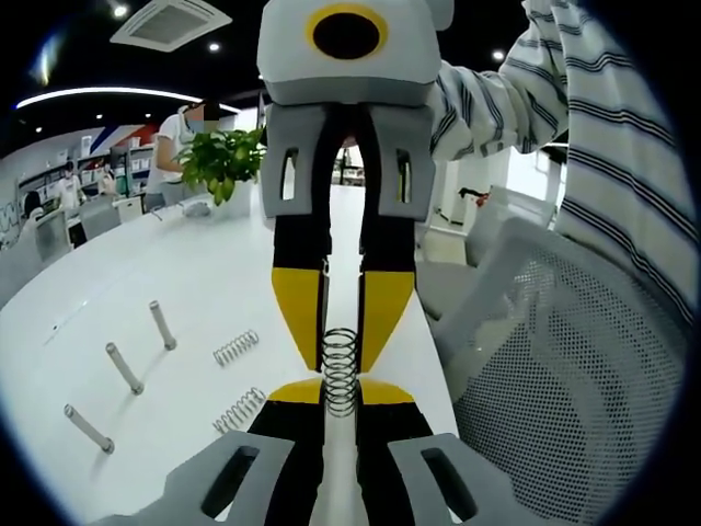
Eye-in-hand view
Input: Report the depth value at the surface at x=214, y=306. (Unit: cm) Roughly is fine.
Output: 28 centimetres
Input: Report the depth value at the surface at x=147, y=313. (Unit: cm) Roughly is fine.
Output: 24 centimetres
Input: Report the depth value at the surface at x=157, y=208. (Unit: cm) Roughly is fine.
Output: 100 centimetres
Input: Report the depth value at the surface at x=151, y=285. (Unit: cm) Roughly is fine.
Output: 30 centimetres
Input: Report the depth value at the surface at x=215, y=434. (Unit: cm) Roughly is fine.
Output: 13 centimetres
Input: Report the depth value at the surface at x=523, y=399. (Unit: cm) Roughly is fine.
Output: 14 centimetres
